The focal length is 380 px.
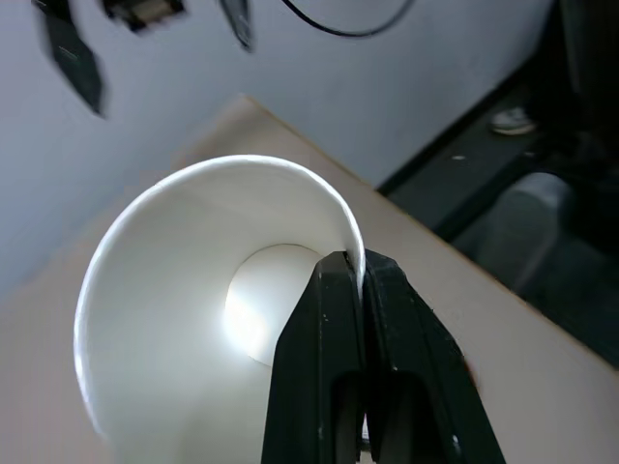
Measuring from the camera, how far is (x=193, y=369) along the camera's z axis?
0.396 feet

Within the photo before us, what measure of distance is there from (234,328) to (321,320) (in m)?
0.090

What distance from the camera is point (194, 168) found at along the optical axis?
0.277 ft

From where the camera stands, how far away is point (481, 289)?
12.94 inches

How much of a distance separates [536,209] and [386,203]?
0.639 feet

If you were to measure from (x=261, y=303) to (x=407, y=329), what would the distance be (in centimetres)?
9.1

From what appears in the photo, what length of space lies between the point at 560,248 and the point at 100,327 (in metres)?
0.521

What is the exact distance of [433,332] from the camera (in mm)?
65

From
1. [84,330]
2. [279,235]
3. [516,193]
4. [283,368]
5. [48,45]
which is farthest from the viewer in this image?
[516,193]

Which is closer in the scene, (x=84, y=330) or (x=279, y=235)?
(x=84, y=330)

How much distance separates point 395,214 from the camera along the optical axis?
0.402 meters

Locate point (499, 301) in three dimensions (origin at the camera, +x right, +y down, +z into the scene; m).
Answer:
(0.159, 0.056, 0.317)

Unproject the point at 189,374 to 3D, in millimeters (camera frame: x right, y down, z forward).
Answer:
(-37, 43, 116)

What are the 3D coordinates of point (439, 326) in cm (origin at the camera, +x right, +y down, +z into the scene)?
(2.3, 1.6, 6.6)

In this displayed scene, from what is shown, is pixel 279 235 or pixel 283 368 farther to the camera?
pixel 279 235

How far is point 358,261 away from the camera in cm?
7.9

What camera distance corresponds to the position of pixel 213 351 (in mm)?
134

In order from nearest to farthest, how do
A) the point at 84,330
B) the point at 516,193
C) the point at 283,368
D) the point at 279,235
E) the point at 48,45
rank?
the point at 283,368 → the point at 84,330 → the point at 279,235 → the point at 48,45 → the point at 516,193

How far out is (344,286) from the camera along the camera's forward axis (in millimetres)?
74

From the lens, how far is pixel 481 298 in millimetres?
325

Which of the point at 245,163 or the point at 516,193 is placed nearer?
the point at 245,163

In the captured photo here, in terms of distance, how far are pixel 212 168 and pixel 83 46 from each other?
0.169m
